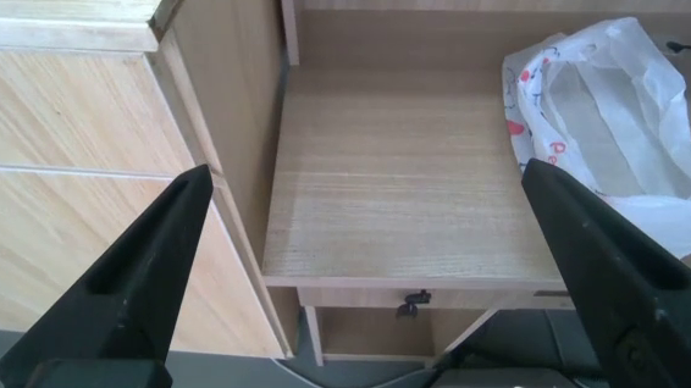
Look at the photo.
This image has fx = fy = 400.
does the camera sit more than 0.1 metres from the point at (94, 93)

Yes

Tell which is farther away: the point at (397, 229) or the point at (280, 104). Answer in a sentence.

That's the point at (280, 104).

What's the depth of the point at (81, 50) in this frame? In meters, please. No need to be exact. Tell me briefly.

Looks like 0.24 metres.

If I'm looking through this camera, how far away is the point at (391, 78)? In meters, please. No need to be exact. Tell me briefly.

Looks like 0.58 metres.

